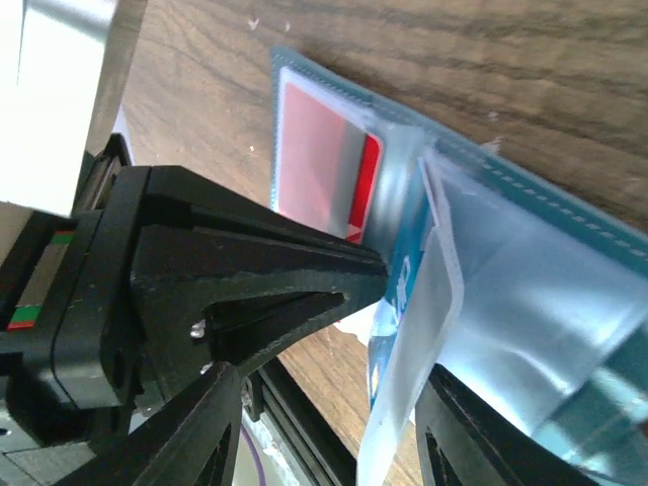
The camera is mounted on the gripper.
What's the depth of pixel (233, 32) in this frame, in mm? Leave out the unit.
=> 192
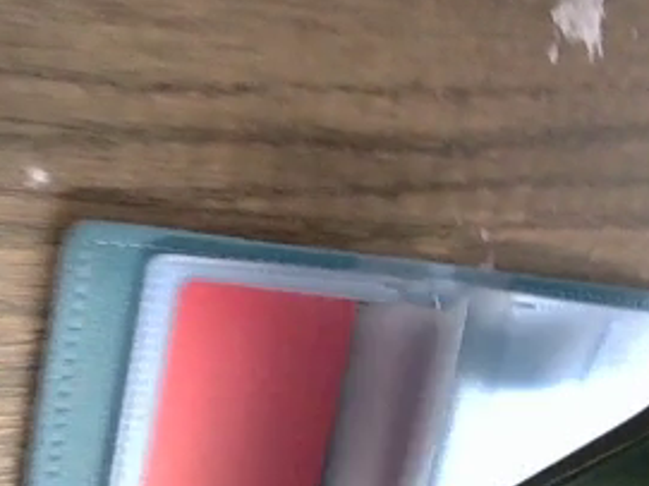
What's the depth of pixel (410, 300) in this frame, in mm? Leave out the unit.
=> 191
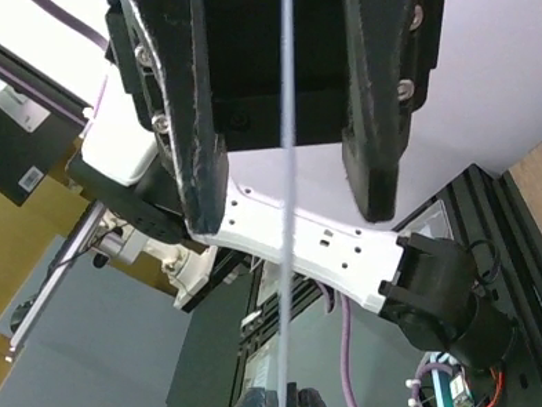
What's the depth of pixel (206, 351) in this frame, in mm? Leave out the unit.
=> 3472
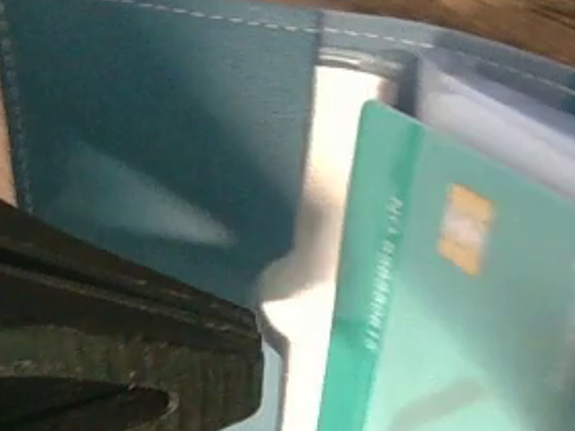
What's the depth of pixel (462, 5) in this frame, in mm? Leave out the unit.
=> 123
